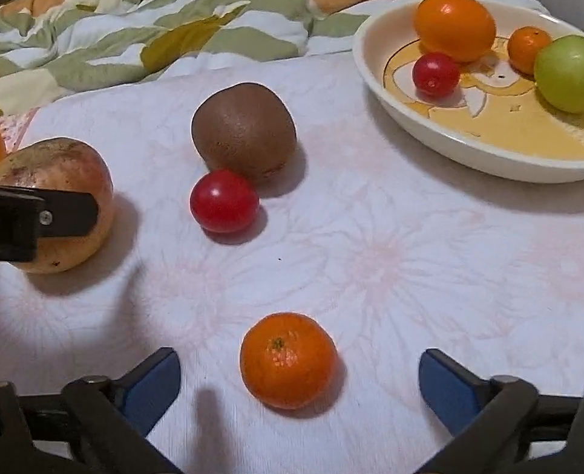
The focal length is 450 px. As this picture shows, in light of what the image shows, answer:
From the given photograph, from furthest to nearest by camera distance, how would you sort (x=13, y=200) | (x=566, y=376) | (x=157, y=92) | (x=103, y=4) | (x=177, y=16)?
1. (x=103, y=4)
2. (x=177, y=16)
3. (x=157, y=92)
4. (x=566, y=376)
5. (x=13, y=200)

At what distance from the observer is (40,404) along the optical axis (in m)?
0.081

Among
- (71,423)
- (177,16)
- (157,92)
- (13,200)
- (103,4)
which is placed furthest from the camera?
(103,4)

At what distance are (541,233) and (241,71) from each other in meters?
0.233

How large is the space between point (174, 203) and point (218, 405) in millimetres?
116

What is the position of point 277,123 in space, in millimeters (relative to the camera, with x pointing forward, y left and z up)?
(225, 7, 58)

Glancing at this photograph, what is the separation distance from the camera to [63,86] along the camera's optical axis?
67.5 cm

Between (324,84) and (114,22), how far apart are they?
2.249 feet

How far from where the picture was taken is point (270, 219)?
0.228 m

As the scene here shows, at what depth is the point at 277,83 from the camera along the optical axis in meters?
0.301

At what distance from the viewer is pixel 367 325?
187 mm

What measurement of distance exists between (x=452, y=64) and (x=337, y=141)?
0.291 feet

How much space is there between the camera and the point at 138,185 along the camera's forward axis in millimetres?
253

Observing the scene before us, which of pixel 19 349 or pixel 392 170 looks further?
pixel 392 170

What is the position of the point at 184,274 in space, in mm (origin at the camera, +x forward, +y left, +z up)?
(212, 51, -18)

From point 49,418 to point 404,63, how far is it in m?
0.297

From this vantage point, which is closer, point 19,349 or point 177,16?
point 19,349

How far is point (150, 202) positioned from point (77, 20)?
0.807 metres

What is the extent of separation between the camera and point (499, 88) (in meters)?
0.272

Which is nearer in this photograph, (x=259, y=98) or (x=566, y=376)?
(x=566, y=376)

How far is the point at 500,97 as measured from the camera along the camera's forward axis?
0.266 metres

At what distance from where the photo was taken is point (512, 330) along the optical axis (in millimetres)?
177

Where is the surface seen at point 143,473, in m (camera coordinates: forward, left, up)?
(0.060, 0.023, -0.036)
